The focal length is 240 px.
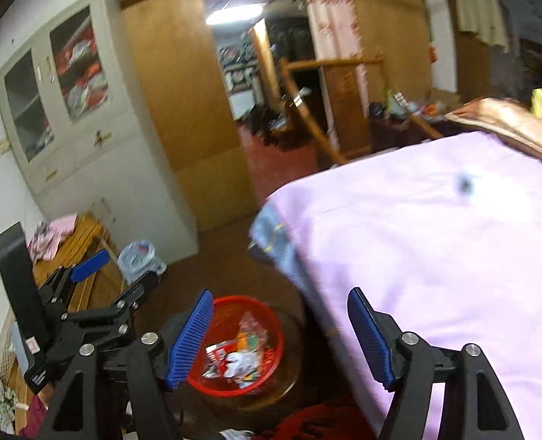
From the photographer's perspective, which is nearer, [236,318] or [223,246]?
[236,318]

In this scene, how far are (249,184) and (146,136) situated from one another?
2.920ft

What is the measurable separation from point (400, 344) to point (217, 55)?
1669 millimetres

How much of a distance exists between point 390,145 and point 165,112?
1676mm

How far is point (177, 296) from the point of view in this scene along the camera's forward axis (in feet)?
4.025

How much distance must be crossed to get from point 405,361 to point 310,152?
2.921 metres

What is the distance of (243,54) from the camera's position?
13.766ft

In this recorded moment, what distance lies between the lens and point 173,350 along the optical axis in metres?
0.069

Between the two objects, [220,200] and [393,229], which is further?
[220,200]

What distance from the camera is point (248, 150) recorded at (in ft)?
10.953

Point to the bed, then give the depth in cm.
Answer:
(452,246), 21.1 cm

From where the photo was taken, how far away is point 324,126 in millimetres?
3270

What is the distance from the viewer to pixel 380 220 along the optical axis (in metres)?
0.264

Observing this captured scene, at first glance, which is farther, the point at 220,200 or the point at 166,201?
the point at 220,200

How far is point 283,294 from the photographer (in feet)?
3.674

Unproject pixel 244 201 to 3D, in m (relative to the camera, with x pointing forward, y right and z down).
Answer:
(1.845, -0.211, -0.148)

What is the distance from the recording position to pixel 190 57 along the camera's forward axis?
1.185 m

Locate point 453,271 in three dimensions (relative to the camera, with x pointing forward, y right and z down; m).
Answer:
(0.187, 0.191, 0.051)
